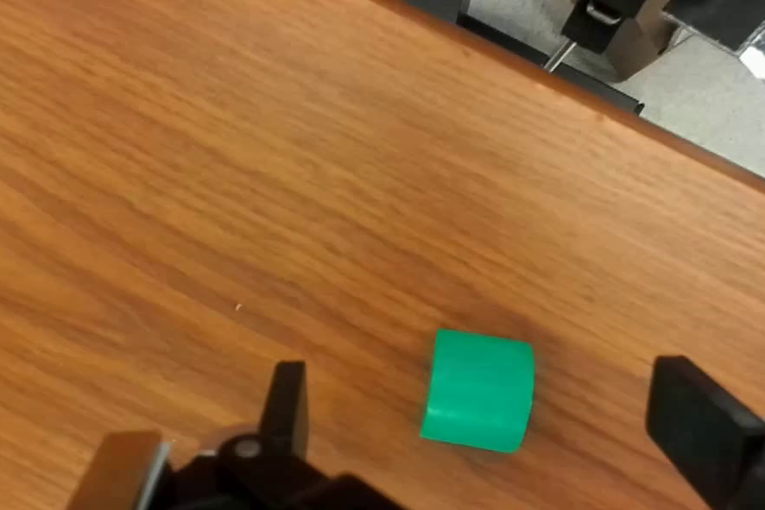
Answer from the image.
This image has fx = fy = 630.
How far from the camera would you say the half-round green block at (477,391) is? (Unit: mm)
185 millimetres
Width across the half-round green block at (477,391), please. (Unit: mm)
31 millimetres
